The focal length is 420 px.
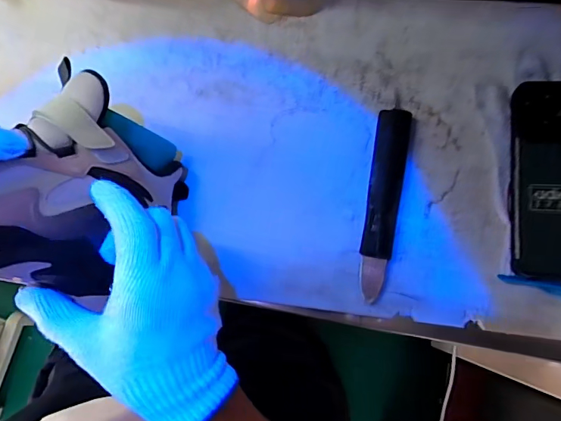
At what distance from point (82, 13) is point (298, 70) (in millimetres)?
229

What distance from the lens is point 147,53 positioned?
1.375 feet

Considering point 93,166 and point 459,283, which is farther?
point 459,283

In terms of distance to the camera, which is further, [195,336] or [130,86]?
[130,86]

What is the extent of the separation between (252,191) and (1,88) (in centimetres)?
28.2

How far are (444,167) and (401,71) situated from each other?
0.098 m

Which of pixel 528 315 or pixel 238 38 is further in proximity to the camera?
pixel 238 38

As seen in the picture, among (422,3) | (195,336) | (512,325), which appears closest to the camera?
(195,336)

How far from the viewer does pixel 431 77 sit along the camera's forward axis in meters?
0.402

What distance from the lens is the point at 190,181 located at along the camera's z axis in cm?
39.7

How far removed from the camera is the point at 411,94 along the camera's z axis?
0.400m

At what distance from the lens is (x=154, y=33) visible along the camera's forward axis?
0.422m

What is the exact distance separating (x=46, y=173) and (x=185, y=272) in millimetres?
114

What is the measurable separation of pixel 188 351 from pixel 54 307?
0.094m

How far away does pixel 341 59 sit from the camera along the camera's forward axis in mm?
407

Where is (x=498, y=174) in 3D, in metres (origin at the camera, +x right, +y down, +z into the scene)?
(0.186, -0.030, 0.376)

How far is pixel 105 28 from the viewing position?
42.6 centimetres

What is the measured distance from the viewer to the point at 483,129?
0.387 m

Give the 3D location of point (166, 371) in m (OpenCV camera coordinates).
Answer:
(-0.074, 0.105, 0.267)

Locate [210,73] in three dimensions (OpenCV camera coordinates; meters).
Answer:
(-0.069, -0.132, 0.413)

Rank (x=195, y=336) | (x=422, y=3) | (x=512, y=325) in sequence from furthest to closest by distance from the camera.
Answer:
(x=422, y=3), (x=512, y=325), (x=195, y=336)

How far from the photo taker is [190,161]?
40.1 cm

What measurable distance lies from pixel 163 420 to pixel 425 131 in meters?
0.320
